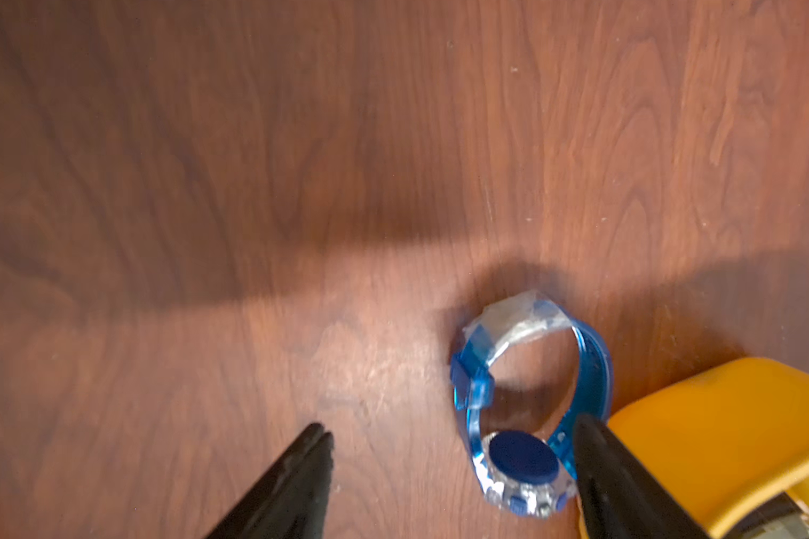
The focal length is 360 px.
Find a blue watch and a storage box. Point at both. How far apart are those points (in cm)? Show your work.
Blue watch: at (523, 463), depth ≈ 14.7 cm
Storage box: at (784, 431), depth ≈ 14.0 cm
Gap in the image plane ≈ 10.3 cm
Depth gap = 14.7 - 14.0 = 0.7 cm
Total distance = √(gap in the image plane² + depth gap²) = √(10.3² + 0.7²) = 10.3 cm
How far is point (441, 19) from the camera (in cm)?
12.4
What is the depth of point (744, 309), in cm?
19.8
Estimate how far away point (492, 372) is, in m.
0.159
